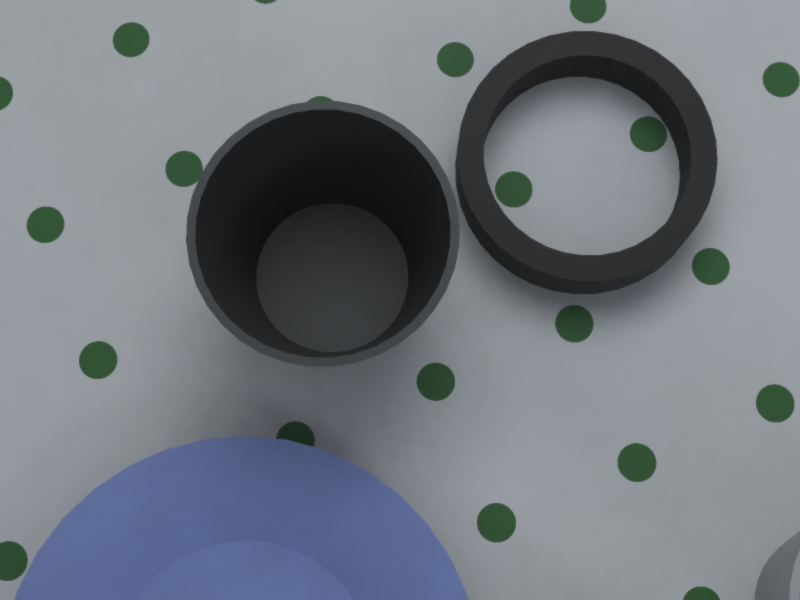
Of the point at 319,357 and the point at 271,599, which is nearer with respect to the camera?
the point at 319,357

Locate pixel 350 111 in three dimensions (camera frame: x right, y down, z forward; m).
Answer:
(-0.016, -0.063, 0.516)

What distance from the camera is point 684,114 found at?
0.571 m

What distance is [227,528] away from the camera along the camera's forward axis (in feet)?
1.834

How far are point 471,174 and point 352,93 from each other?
2.51 inches

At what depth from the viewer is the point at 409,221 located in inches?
22.02

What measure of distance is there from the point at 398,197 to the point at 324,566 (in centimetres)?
13.5

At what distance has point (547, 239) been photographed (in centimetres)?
58.6

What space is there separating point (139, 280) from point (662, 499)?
0.690ft

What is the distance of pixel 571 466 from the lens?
570mm

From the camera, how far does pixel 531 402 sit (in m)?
0.574

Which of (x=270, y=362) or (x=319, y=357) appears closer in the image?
(x=319, y=357)

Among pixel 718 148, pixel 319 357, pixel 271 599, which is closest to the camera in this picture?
pixel 319 357

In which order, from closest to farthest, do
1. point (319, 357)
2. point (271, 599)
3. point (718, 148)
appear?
1. point (319, 357)
2. point (271, 599)
3. point (718, 148)

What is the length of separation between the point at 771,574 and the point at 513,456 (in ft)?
0.337

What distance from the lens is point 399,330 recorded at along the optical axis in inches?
20.06

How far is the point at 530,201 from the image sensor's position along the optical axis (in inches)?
23.19

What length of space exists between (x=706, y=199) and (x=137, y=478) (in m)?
0.229

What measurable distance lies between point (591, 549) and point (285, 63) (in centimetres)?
21.8

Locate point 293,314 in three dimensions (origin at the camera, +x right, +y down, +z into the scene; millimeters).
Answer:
(-40, 5, 576)

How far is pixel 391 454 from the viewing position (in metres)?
0.571

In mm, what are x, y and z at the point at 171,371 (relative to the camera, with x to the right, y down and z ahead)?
(-85, 27, 576)
